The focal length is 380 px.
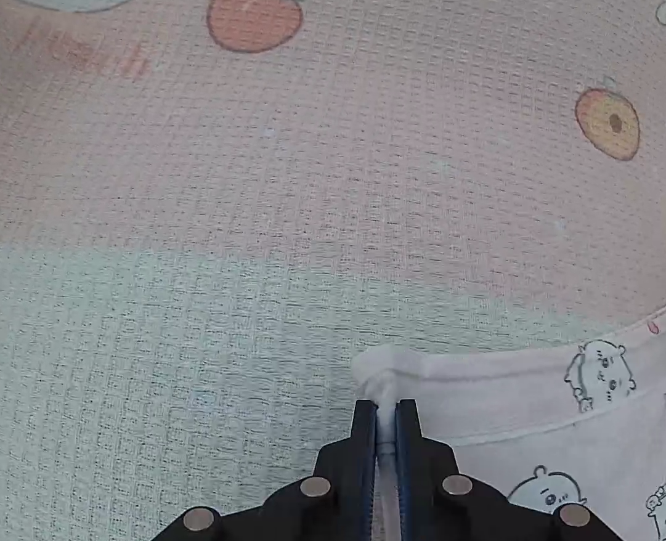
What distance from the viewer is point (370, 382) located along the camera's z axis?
5.26 inches

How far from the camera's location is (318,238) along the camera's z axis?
16.7 centimetres

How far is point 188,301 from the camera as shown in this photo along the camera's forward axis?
0.149 metres

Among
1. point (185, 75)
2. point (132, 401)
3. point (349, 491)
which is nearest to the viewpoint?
point (349, 491)

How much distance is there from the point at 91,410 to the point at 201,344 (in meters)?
0.055

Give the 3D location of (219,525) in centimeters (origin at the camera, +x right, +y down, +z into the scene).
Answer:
(-2.5, 5.0, 6.2)

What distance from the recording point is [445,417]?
0.411ft

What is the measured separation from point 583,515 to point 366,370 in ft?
0.303

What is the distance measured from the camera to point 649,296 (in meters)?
0.169

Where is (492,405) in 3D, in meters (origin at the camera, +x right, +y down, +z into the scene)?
(0.059, 0.050, 0.127)

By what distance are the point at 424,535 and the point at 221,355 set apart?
102mm

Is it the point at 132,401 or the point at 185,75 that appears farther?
the point at 185,75

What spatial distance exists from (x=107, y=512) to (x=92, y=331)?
74mm

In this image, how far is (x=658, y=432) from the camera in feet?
0.395

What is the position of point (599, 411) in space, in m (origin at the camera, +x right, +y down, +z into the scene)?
(0.114, 0.059, 0.126)

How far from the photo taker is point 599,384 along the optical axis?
12.9 cm

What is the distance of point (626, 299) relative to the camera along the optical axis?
166mm

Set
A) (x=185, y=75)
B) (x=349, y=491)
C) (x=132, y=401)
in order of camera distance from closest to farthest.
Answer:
(x=349, y=491)
(x=132, y=401)
(x=185, y=75)

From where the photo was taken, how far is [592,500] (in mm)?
109

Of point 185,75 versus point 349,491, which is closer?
point 349,491

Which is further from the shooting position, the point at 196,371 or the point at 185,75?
the point at 185,75

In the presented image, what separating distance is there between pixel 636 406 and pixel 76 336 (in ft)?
0.838

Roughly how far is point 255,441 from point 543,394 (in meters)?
0.113
